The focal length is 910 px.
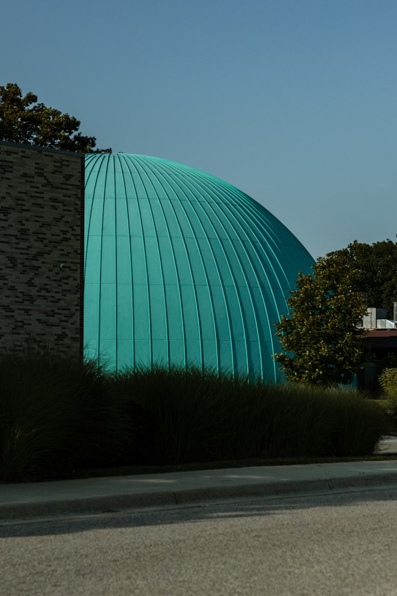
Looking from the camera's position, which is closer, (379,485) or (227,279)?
(379,485)

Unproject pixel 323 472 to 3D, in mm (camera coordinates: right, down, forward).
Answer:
(1968, 2747, 14348)

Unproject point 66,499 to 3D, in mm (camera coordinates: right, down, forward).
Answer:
(-1601, 2441, 11079)

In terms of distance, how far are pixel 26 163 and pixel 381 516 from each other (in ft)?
51.6

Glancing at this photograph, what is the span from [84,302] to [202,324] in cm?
431

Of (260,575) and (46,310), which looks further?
(46,310)

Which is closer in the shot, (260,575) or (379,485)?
(260,575)

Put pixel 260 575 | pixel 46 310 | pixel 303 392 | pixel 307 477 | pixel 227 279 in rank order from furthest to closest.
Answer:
pixel 227 279, pixel 46 310, pixel 303 392, pixel 307 477, pixel 260 575

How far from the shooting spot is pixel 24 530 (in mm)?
9676

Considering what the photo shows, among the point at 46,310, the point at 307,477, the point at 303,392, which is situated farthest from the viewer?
the point at 46,310

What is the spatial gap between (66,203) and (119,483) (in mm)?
12249

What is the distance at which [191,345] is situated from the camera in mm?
32158

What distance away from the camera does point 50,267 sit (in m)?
23.6

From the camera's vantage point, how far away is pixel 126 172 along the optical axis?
128 ft

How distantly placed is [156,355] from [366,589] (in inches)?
992

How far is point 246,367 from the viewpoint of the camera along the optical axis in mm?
32772

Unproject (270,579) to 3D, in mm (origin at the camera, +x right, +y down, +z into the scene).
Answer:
(558, 2179, 7073)

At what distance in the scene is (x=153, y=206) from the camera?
120 feet

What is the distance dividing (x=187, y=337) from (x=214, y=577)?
25118 millimetres

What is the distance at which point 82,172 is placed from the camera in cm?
2429

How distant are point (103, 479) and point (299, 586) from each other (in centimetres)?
710

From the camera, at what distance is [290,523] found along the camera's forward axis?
32.8 ft

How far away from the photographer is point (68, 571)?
744 centimetres
